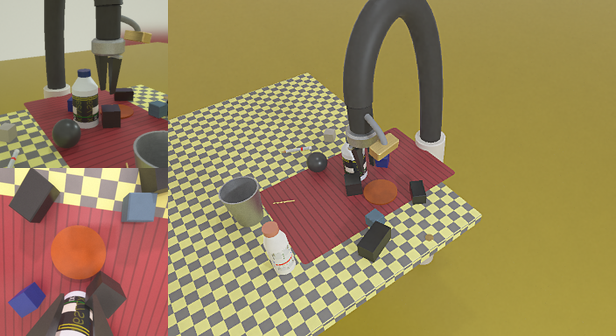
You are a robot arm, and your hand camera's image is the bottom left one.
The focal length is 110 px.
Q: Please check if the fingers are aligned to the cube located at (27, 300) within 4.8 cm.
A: No.
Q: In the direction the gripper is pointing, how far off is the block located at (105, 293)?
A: 2.4 cm.
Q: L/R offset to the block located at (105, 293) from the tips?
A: 3.4 cm to the right.
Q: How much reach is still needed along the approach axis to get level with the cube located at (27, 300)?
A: 3.5 cm.
